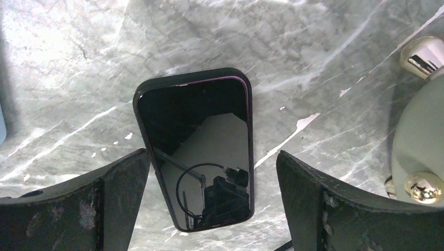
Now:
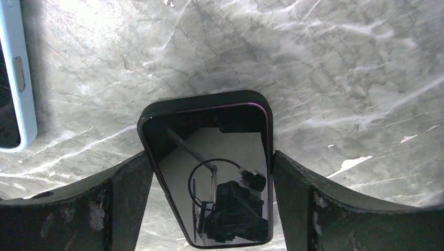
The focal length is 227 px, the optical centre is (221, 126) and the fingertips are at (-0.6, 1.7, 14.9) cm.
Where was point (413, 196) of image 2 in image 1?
[364, 146]
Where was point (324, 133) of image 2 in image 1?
[274, 97]
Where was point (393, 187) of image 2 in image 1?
[346, 140]
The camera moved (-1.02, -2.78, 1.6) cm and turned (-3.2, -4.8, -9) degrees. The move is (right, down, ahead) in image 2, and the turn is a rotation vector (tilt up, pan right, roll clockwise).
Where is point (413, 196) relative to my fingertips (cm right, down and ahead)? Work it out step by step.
In image 1: (364, 146)
Lens distortion: small
Corrected for the turn = (364, 146) rotated by (3.2, 4.8, 9) degrees = (387, 159)
Disparity in y = 159 - 196 = -37 px
Pixels from centre = 159 - 126 = 33 px
Depth = (focal length · move down - pixels from centre · move ahead) / disparity = (227 · (-2.78) - 33 · 1.6) / (-37) = (-631.06 - 52.8) / (-37) = -683.86 / (-37) = 18.5 cm
Right of the camera ≈ 15.9 cm
Down from the camera ≈ 5.8 cm
From the fingertips = (right, down, depth) - fingertips = (15.9, 5.8, 18.5) - (-0.6, 1.7, 14.9) = (16.5, 4.1, 3.6) cm
Would the fingertips close on that exact spot? no
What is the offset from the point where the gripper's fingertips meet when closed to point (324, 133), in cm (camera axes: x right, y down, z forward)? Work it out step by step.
In image 1: (274, 97)
Lens distortion: small
Corrected for the turn = (274, 97) rotated by (3.2, 4.8, 9) degrees = (300, 94)
Disparity in y = 94 - 133 = -39 px
Pixels from centre = 94 - 126 = -32 px
Depth = (focal length · move down - pixels from centre · move ahead) / disparity = (227 · (-2.78) - (-32) · 1.6) / (-39) = (-631.06 - (-51.2)) / (-39) = -579.86 / (-39) = 14.9 cm
Right of the camera = (x - centre x) · depth / focal length = (324 - 221) · 14.9 / 227 = 6.8 cm
Down from the camera = (y - centre y) · depth / focal length = (133 - 126) · 14.9 / 227 = 0.5 cm
From the fingertips = (right, down, depth) - fingertips = (6.8, 0.5, 14.9) - (-0.6, 1.7, 14.9) = (7.4, -1.2, 0.0) cm
Would the fingertips close on that exact spot? no
